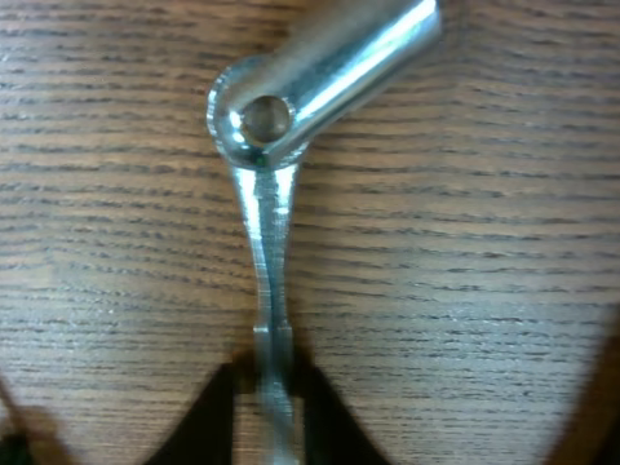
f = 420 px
* **Euclidean distance pixel (373, 284) to the silver metal wrench @ (268, 233):** 1in
* **Euclidean distance pixel (7, 397) to pixel (589, 268):** 5in
* **camera-to-silver metal wrench @ (268, 233) distance:** 3in
* **camera depth of pixel (7, 397):** 4in
* **depth of pixel (273, 142):** 3in
* **pixel (373, 284) depth (from camera):** 4in
* **pixel (370, 57) range from camera:** 3in
* **pixel (589, 268) camera distance:** 4in
